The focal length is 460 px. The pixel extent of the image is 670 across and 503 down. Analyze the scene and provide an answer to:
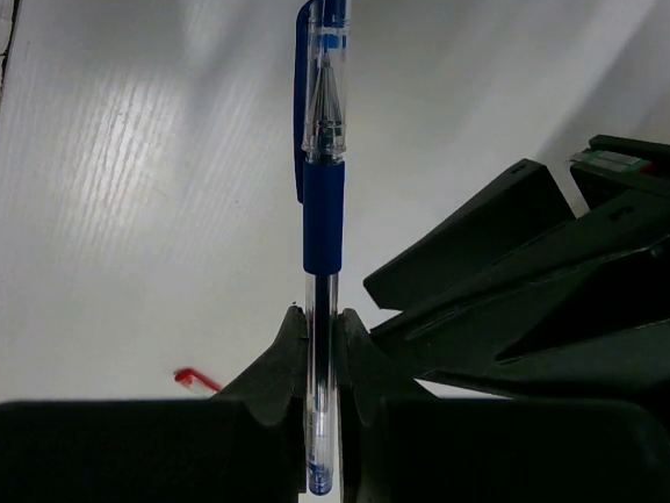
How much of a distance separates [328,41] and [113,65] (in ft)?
0.529

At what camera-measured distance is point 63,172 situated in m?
0.233

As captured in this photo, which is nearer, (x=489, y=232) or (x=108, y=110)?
(x=489, y=232)

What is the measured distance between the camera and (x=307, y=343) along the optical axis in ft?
0.387

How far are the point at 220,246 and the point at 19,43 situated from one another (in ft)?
0.486

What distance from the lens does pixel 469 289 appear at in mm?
121

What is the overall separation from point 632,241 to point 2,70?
249 mm

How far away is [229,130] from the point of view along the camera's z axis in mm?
257

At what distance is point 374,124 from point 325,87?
0.198 meters

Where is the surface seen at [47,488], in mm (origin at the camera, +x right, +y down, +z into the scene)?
(-19, 16, 30)

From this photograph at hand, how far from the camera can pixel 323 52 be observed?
10.1cm

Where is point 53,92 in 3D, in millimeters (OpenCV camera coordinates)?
(-132, -75, 212)

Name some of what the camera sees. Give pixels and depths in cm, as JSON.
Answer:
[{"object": "blue-capped pen", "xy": [325, 187], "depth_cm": 11.0}, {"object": "red pen", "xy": [191, 378], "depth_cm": 34.9}]

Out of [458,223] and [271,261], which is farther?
[271,261]

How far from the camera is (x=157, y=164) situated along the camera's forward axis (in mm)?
251

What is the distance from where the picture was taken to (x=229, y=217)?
0.288m

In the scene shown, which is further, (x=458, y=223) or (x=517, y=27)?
(x=517, y=27)

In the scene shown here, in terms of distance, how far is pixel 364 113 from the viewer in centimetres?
28.6
